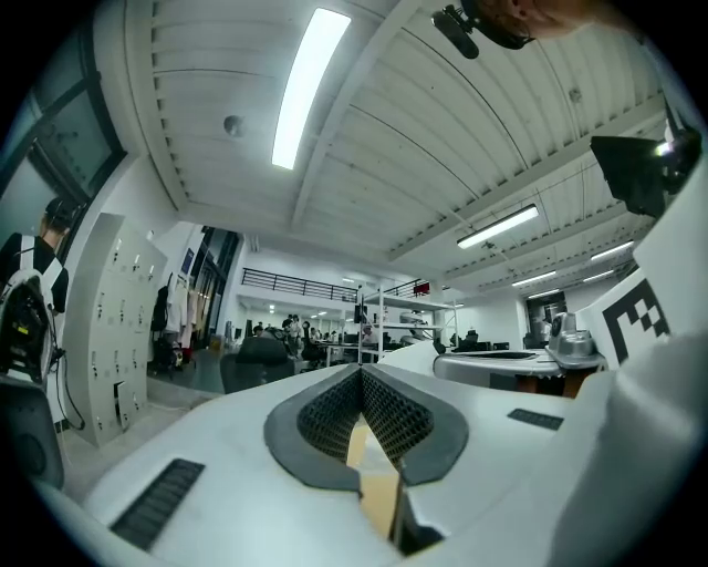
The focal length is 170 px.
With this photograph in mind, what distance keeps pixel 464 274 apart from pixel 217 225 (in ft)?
16.32

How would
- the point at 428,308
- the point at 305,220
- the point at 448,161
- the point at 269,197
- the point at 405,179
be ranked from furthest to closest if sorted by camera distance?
the point at 428,308
the point at 305,220
the point at 269,197
the point at 405,179
the point at 448,161

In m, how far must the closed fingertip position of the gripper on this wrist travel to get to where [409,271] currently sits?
3.65

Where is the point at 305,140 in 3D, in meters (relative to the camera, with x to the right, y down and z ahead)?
(-0.488, -1.317, 1.222)

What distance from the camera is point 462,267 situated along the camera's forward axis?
3.67 m

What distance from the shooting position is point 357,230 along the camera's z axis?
261.6cm

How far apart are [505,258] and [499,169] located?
2.05 meters

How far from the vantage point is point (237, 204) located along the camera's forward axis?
197.3 cm

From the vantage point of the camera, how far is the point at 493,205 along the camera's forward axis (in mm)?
1549

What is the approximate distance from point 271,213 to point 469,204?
2.75 metres

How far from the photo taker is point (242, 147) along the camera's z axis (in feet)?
3.95

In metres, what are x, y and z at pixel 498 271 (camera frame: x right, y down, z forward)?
(3.628, -0.300, 3.627)

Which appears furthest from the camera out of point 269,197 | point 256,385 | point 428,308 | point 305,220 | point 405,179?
point 428,308

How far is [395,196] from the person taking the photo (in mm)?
1886

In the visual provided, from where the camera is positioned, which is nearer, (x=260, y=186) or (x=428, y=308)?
(x=260, y=186)

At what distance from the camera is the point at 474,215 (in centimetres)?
178.2

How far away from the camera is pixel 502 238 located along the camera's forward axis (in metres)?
2.40

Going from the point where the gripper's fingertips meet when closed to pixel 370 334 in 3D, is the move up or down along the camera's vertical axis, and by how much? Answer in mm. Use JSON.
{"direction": "down", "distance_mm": 1248}

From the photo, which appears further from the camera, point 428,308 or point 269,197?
point 428,308

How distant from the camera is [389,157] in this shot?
4.600 ft

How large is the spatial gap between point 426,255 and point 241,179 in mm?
3305

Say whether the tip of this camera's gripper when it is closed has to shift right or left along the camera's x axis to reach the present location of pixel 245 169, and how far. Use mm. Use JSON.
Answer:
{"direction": "left", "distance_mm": 1296}

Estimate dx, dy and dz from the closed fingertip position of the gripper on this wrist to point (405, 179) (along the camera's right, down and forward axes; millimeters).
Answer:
(503, -1195, 1533)

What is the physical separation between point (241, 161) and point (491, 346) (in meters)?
7.48

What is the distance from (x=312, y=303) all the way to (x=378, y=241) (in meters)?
3.29

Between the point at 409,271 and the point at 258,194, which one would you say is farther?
the point at 409,271

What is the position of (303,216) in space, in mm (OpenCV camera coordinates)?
(-812, -982, 2294)
